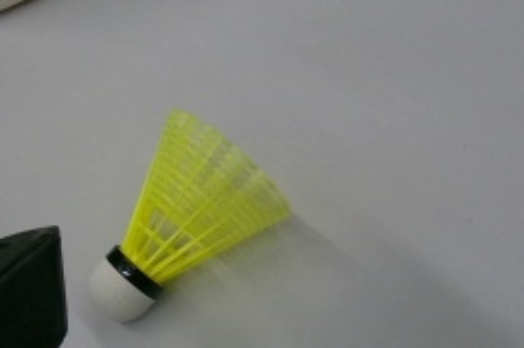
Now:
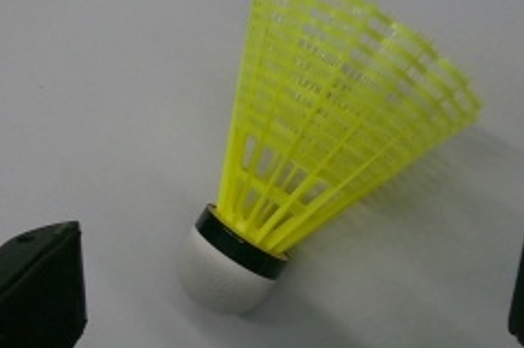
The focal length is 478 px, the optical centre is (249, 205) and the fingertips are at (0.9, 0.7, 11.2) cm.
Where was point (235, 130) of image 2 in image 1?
[142, 196]
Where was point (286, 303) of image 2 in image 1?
[160, 321]
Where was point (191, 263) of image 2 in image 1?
[99, 281]
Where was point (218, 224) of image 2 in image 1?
[120, 255]
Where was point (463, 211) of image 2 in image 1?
[291, 275]
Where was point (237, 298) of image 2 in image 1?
[128, 309]
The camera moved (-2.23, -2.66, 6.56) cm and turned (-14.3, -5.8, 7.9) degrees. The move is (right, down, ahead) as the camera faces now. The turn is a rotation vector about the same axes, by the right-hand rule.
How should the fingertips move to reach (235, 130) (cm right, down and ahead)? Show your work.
Same point in image 1: (142, 196)
Lens distortion: small
Corrected for the turn = (142, 196) rotated by (14.3, 5.8, -7.9) degrees = (181, 87)
Shift in x = 181 − 235 = -54 px
Pixels from centre = 181 − 249 = -68 px
Depth = (focal length × move right − pixels from centre × move ahead) ÷ shift = (478 × (-2.23) − (-68) × 6.56) ÷ (-54) = (-1065.94 − (-446.08)) ÷ (-54) = -619.86 ÷ (-54) = 11.5 cm
Right of the camera = (x − centre x) × depth ÷ focal length = (235 − 249) × 11.5 ÷ 478 = -0.3 cm
Down from the camera = (y − centre y) × depth ÷ focal length = (130 − 205) × 11.5 ÷ 478 = -1.8 cm
From the fingertips = (right, down, depth) − fingertips = (-0.3, -1.8, 11.5) − (0.9, 0.7, 11.2) = (-1.2, -2.5, 0.3) cm
Between the fingers? no
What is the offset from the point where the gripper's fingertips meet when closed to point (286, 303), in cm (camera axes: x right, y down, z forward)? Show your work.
Same point in image 1: (160, 321)
Lens distortion: small
Corrected for the turn = (160, 321) rotated by (14.3, 5.8, -7.9) degrees = (219, 206)
Shift in y = 206 − 303 = -97 px
Pixels from centre = 206 − 205 = 1 px
Depth = (focal length × move down − pixels from centre × move ahead) ÷ shift = (478 × (-2.66) − 1 × 6.56) ÷ (-97) = (-1271.48 − 6.56) ÷ (-97) = -1278.04 ÷ (-97) = 13.2 cm
Right of the camera = (x − centre x) × depth ÷ focal length = (286 − 249) × 13.2 ÷ 478 = 1.0 cm
Down from the camera = (y − centre y) × depth ÷ focal length = (303 − 205) × 13.2 ÷ 478 = 2.7 cm
From the fingertips = (right, down, depth) − fingertips = (1.0, 2.7, 13.2) − (0.9, 0.7, 11.2) = (0.1, 2.0, 2.0) cm
Between the fingers? no
